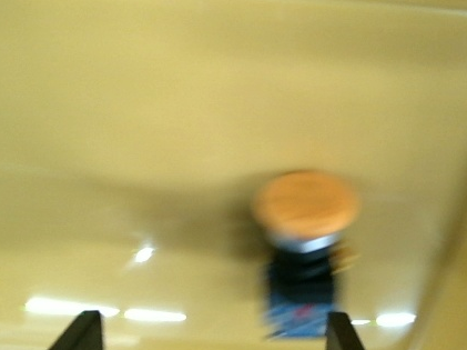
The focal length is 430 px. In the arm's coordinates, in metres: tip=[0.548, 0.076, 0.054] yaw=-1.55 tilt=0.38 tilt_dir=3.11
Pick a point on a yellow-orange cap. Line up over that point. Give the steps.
Yellow-orange cap: pixel (305, 226)
Spot straight below the gripper: (227, 236)
Error right in the image: about 0.035 m
Error up in the image: about 0.024 m
Image right, in the arm's axes = (cos(yaw), sin(yaw)) = (cos(-1.55), sin(-1.55)) = (0.021, -1.000)
Image up, in the arm's axes = (-sin(yaw), cos(yaw)) = (1.000, 0.021)
Move = error right * image right + error up * image up = 0.035 * (0.021, -1.000) + 0.024 * (1.000, 0.021) = (0.025, -0.034) m
New position = tip + move = (0.548, 0.076) + (0.025, -0.034) = (0.573, 0.042) m
Length of the move = sqrt(0.025^2 + (-0.034)^2) = 0.042 m
Lined up before the move (within 0.02 m)? 0.042 >= 0.02, so no
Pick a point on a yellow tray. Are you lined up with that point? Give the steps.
Yellow tray: pixel (222, 69)
Spot straight below the gripper: (227, 236)
Error right in the image: about 0.001 m
Error up in the image: about 0.084 m
Image right, in the arm's axes = (cos(yaw), sin(yaw)) = (cos(-1.55), sin(-1.55)) = (0.021, -1.000)
Image up, in the arm's axes = (-sin(yaw), cos(yaw)) = (1.000, 0.021)
Move = error right * image right + error up * image up = 0.001 * (0.021, -1.000) + 0.084 * (1.000, 0.021) = (0.084, 0.001) m
New position = tip + move = (0.548, 0.076) + (0.084, 0.001) = (0.632, 0.077) m
Length of the move = sqrt(0.084^2 + 0.001^2) = 0.084 m
Lined up (within 0.02 m)? 0.084 >= 0.02, so no
